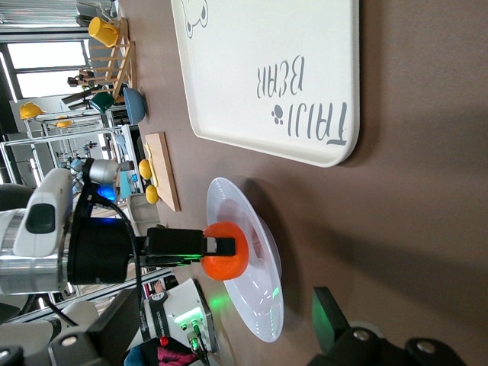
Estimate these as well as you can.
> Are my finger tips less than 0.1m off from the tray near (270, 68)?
nope
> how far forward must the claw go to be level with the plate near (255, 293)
roughly 23.9cm
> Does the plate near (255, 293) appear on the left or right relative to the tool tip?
right
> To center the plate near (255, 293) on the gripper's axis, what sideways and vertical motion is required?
2.6cm right, 12.3cm down
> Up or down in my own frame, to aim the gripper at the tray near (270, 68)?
up
